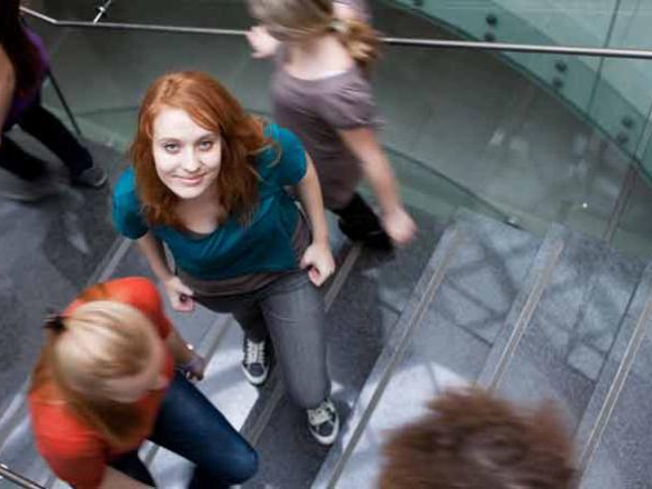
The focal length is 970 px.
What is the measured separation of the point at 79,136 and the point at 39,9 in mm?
1829

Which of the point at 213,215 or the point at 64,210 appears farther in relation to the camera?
the point at 64,210

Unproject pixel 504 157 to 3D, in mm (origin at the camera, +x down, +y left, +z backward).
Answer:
(-401, -823, -4441)

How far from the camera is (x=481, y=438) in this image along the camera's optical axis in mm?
1603

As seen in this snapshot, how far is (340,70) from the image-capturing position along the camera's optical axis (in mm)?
2470

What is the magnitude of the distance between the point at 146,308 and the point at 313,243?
64cm

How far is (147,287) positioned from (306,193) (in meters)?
0.54

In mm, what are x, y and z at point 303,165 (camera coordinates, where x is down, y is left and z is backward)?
(-212, 59, -2583)

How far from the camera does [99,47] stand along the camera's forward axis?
537 centimetres

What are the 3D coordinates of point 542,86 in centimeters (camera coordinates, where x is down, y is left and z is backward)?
(-73, -100, -443)

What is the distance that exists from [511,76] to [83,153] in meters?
2.01

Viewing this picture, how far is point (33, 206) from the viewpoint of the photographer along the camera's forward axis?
405cm

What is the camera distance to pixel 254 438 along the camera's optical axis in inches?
129

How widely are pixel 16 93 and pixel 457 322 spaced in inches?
66.7

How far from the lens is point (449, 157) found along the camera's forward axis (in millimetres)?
4451

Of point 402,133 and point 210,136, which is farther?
point 402,133

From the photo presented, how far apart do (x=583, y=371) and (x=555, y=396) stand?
0.43 feet

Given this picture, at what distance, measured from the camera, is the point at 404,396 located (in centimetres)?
326

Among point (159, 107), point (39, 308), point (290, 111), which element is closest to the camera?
point (159, 107)

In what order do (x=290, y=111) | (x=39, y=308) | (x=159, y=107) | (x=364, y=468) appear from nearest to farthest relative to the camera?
(x=159, y=107)
(x=290, y=111)
(x=364, y=468)
(x=39, y=308)

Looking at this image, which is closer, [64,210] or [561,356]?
[561,356]

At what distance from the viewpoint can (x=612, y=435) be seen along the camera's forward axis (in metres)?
2.91

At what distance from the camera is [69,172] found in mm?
4047
